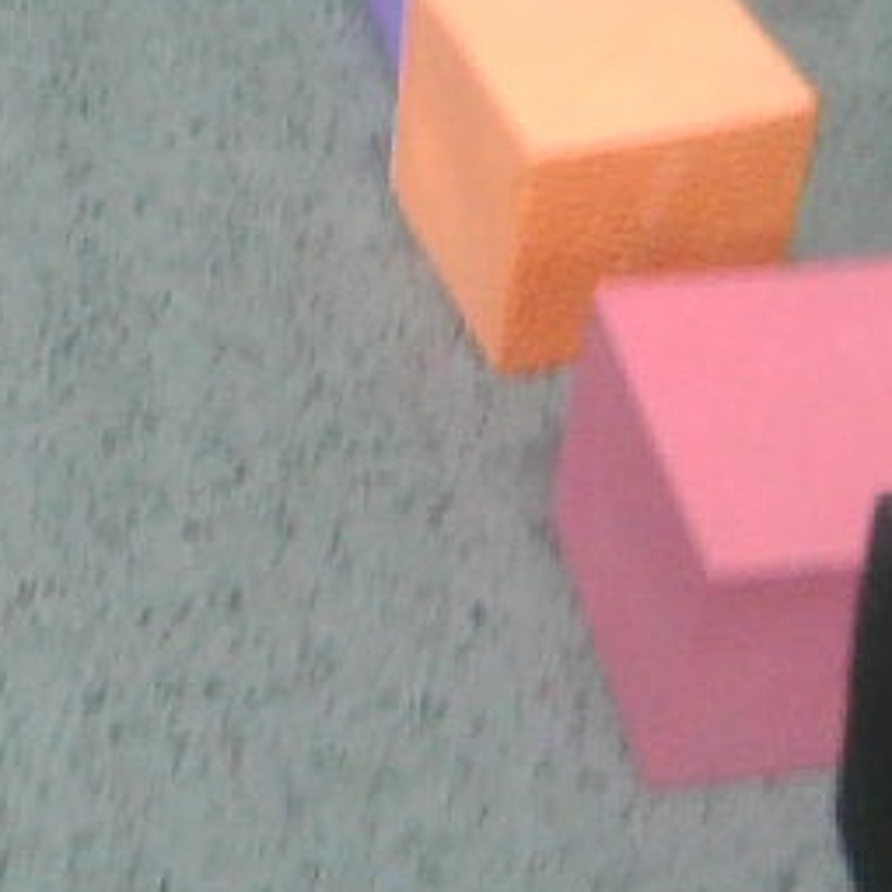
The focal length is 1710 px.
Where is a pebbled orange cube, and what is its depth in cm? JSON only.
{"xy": [603, 124], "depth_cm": 30.7}
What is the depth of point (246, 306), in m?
0.36
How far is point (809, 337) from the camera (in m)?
0.27
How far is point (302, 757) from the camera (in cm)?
27.9
